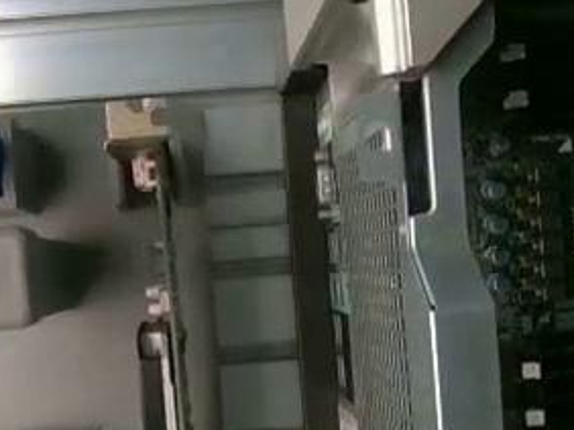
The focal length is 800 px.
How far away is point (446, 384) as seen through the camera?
206mm

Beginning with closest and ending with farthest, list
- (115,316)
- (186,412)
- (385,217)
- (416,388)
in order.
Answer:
(416,388) → (385,217) → (186,412) → (115,316)

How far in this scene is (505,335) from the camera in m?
0.362

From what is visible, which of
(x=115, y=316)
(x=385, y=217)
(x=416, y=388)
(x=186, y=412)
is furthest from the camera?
(x=115, y=316)

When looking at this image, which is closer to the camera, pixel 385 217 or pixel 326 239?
pixel 385 217

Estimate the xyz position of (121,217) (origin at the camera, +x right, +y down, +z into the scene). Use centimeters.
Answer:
(-7.5, 0.1, 35.7)

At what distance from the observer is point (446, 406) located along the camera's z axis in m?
0.206

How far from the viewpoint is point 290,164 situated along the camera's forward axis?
0.357 metres

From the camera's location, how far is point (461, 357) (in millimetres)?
207

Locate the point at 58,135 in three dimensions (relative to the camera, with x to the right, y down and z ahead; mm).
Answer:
(-104, -36, 357)

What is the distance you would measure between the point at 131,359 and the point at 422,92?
0.192 metres

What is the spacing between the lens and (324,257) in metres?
0.358

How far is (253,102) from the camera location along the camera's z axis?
0.376 meters

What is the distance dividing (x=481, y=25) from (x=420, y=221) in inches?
2.22

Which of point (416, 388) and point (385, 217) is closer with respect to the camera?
point (416, 388)

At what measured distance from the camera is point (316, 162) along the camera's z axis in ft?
1.150

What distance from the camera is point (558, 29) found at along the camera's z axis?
37.2 centimetres

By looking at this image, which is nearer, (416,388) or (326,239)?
(416,388)

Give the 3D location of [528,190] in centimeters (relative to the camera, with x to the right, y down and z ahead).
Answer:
(10.6, -1.0, 36.7)

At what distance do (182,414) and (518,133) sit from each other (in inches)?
7.63

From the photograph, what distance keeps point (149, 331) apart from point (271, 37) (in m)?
0.158

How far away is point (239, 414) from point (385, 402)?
11.7cm

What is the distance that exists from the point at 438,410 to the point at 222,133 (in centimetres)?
20.1
